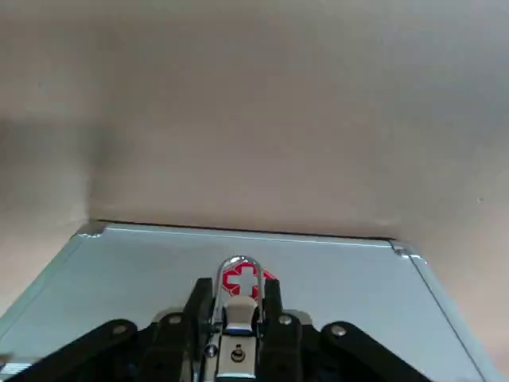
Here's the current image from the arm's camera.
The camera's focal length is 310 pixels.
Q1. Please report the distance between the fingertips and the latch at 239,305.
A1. 6mm

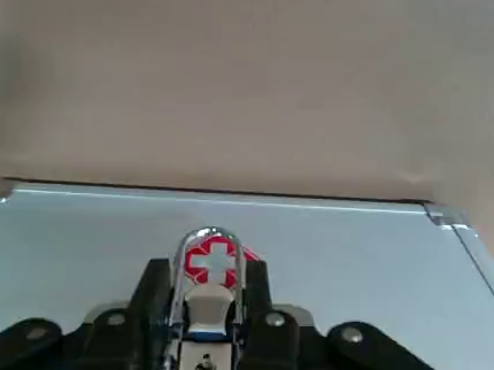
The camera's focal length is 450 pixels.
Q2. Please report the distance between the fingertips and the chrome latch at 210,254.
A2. 26mm

